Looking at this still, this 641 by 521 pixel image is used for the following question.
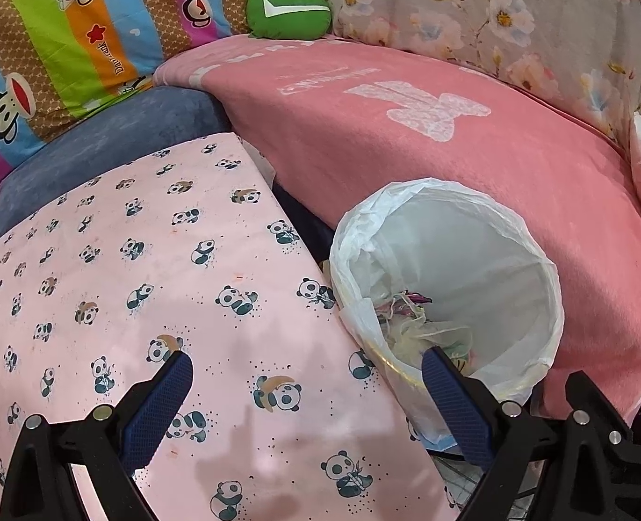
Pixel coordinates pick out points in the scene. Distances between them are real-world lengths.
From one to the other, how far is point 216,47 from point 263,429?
114.8 cm

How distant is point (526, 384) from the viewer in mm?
174

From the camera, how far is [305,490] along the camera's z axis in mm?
147

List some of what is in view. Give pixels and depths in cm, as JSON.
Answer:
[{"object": "panda-print tablecloth", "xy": [117, 267], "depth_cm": 26.0}]

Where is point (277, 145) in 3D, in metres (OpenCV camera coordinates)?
(-0.084, -0.233, 0.545)

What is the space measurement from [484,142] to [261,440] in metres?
0.47

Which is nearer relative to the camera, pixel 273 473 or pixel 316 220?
pixel 273 473

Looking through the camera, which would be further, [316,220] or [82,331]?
[316,220]

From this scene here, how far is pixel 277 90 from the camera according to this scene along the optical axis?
47.0 cm

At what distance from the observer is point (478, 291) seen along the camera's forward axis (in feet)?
1.17

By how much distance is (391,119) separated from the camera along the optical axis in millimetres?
378

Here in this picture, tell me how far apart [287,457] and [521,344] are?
0.25 m

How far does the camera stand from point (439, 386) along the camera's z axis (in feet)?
0.30

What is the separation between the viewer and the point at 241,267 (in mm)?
264

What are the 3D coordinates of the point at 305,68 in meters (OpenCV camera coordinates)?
(-0.030, -0.449, 0.566)

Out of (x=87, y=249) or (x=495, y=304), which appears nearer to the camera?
(x=87, y=249)

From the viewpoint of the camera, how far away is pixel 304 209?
592 mm

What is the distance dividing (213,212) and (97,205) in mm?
211
